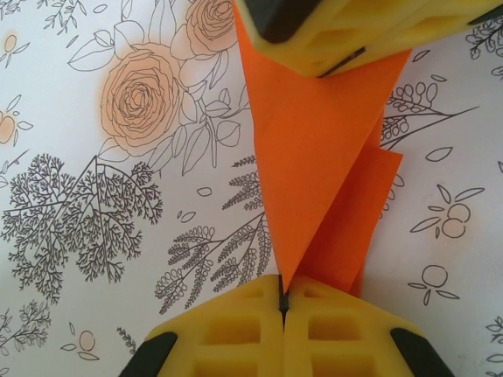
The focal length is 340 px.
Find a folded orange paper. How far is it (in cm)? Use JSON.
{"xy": [318, 158], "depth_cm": 9.1}
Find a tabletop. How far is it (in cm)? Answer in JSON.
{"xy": [485, 132], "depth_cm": 8.4}
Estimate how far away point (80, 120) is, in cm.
13.7
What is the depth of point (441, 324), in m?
0.08
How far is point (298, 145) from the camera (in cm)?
9.4
